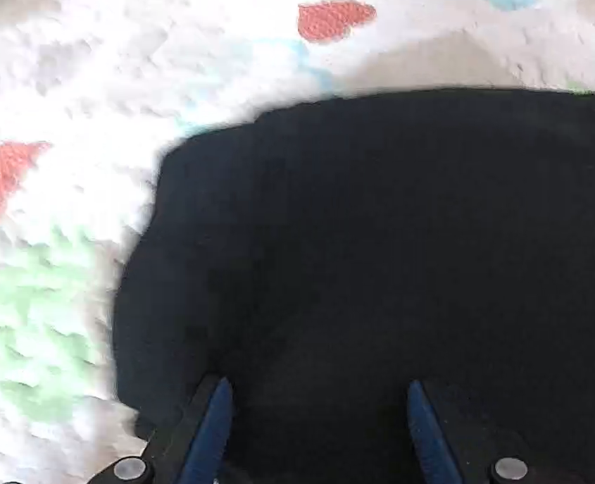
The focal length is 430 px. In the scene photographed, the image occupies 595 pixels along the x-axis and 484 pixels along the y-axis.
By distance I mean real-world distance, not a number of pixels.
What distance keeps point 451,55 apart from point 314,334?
20.5 cm

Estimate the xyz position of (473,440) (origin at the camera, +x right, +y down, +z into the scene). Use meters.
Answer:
(0.037, 0.042, 0.079)

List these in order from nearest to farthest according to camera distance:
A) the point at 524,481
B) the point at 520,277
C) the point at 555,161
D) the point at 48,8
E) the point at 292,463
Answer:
the point at 524,481 → the point at 292,463 → the point at 520,277 → the point at 555,161 → the point at 48,8

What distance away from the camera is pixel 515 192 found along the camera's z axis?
152mm

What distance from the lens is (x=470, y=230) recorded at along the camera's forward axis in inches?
5.72

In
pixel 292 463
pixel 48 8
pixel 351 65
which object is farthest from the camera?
pixel 48 8

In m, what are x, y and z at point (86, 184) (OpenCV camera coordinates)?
(-0.116, -0.033, 0.218)

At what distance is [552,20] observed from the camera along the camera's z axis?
0.829 feet

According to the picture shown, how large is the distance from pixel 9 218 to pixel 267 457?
0.202 metres

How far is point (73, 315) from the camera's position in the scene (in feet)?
0.571

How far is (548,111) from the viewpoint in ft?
0.593

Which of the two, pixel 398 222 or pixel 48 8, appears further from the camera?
pixel 48 8

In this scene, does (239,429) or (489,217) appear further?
(489,217)

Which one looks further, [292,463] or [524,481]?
[292,463]

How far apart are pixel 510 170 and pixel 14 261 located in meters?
0.242

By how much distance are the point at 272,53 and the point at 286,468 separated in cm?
24.1

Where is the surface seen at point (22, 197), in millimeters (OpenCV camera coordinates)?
(-163, -29, 219)

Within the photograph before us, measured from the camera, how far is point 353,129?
0.175m

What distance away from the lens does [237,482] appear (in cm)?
11.5

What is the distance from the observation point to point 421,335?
0.129m

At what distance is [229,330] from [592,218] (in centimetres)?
14.4

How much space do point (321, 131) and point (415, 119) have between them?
0.041 m

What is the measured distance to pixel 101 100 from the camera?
0.849 ft
